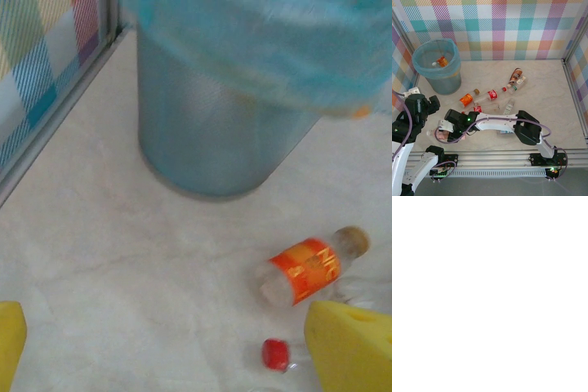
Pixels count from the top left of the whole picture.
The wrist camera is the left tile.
what is distance of the bin at (216, 122) to the camera
A: 0.302 meters
B: 0.034 meters
C: 0.070 meters
D: 0.146 meters
A: 0.302 meters
What distance lies between the orange-labelled bottle at (310, 264) and the tips of the gripper?
A: 0.111 meters
B: 0.186 meters
C: 0.520 meters
D: 0.311 meters
D: 0.311 meters
For the bin at (216, 122), what's the left/right correction for the gripper?
A: right 0.051 meters
B: left 0.051 meters
A: right 0.051 meters
To point the jaws dead-on at the red cap at (275, 353), how much should they move horizontally and vertically in the gripper frame?
A: right 0.113 meters; up 0.211 meters
B: left 0.113 meters; down 0.211 meters
C: right 0.113 meters; down 0.211 meters
D: left 0.113 meters; up 0.211 meters
C: right 0.113 meters; down 0.211 meters
